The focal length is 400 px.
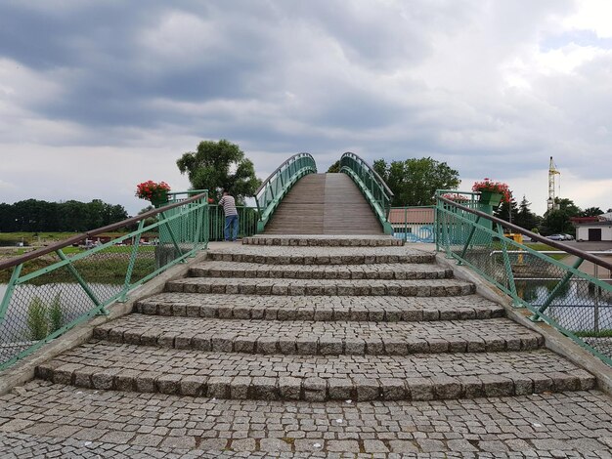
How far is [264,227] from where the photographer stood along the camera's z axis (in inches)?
539

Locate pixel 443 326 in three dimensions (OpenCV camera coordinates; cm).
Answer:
(165, 117, 482)

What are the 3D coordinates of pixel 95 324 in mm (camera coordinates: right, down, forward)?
(-2541, 1150, 4828)

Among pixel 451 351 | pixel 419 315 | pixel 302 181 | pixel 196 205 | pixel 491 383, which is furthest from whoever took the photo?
pixel 302 181

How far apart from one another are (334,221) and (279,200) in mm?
3090

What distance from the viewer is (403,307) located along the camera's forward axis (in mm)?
5250

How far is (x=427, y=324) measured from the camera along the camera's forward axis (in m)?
4.90

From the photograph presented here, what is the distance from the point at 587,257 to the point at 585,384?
129cm

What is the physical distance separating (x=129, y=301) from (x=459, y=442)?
441 centimetres

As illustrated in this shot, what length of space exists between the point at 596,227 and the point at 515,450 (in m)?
70.9

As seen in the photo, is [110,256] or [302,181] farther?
[302,181]

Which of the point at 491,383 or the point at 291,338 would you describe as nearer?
the point at 491,383

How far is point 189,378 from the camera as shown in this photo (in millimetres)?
3623

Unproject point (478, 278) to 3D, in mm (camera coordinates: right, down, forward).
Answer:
(2699, 772, 6262)

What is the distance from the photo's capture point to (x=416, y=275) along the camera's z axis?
6543mm

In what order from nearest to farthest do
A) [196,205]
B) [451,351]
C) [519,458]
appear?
[519,458]
[451,351]
[196,205]

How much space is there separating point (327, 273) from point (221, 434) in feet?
12.6

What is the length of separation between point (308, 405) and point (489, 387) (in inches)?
63.9

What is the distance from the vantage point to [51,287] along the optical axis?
14.4 feet

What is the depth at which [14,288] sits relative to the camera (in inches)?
153

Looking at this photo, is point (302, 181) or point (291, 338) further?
point (302, 181)

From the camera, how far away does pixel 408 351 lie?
13.9 feet

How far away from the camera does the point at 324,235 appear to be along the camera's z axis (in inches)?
471
